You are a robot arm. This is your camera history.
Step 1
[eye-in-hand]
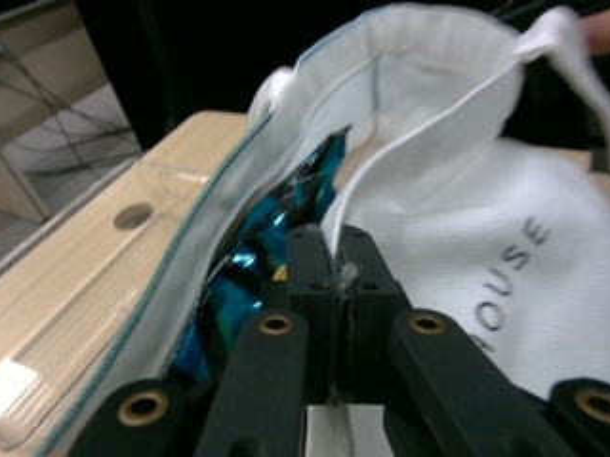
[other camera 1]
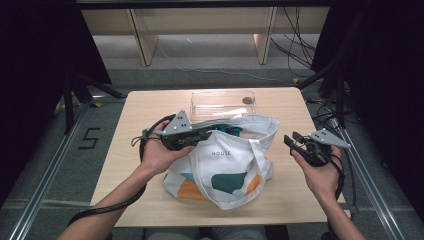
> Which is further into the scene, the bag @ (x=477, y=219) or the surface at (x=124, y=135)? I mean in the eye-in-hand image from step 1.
the surface at (x=124, y=135)
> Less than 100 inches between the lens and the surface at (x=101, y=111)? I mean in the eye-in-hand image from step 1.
yes
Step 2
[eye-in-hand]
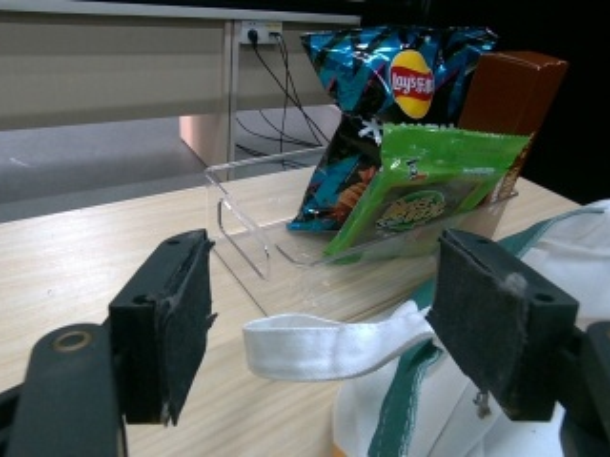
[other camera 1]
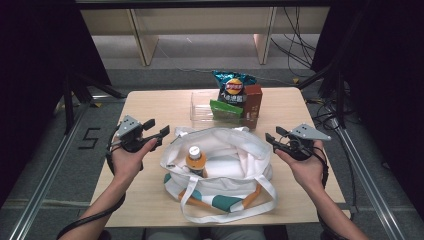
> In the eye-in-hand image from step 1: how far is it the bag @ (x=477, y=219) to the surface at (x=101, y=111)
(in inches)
approximately 85.6 inches
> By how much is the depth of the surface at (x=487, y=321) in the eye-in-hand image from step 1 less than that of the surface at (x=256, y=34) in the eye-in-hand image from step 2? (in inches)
54.0 inches
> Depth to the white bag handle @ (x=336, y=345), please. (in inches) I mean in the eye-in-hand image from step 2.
approximately 7.2 inches
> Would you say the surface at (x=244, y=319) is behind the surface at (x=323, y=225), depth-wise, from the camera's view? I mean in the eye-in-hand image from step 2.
no
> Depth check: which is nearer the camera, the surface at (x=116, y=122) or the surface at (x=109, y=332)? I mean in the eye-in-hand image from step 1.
the surface at (x=109, y=332)
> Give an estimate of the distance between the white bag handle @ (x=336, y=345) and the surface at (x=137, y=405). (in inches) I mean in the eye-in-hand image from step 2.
approximately 4.8 inches
